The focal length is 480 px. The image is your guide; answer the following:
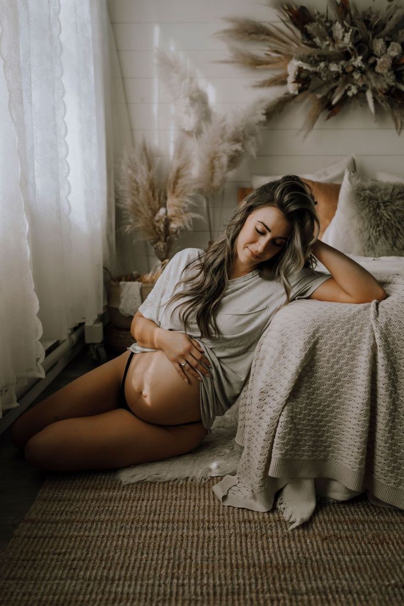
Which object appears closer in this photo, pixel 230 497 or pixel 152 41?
pixel 230 497

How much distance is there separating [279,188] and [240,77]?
201cm

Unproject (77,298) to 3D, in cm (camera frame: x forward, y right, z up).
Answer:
(239, -62, 2)

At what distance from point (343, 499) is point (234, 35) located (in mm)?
2783

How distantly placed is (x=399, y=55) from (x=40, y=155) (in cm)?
227

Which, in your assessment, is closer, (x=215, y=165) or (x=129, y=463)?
(x=129, y=463)

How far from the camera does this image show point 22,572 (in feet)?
3.79

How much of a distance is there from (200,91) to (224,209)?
0.77 meters

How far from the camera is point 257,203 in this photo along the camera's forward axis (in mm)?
1533

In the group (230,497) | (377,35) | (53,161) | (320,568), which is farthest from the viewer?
(377,35)

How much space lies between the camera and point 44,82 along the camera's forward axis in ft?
6.04

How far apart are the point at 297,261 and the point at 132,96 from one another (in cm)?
223

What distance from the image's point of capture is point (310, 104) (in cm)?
313

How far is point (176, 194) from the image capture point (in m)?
2.96

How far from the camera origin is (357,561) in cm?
120

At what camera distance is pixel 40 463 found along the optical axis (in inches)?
60.5

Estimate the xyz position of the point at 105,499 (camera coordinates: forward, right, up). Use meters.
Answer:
(1.46, -0.29, -0.59)

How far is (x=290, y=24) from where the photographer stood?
119 inches

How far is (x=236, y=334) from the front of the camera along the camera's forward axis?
5.04ft

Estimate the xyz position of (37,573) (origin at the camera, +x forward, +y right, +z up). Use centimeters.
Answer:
(115, -39, -64)

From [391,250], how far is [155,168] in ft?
4.92

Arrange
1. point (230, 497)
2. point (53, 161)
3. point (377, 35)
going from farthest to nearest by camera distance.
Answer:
point (377, 35) > point (53, 161) > point (230, 497)

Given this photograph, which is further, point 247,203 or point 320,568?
point 247,203
